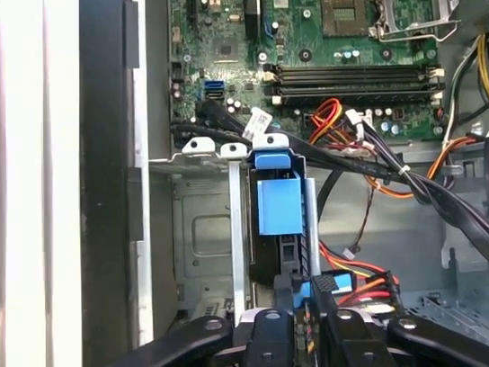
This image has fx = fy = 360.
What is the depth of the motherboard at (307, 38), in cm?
32.1
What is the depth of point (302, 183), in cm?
18.0
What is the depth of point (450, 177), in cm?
30.0
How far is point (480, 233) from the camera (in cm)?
21.3
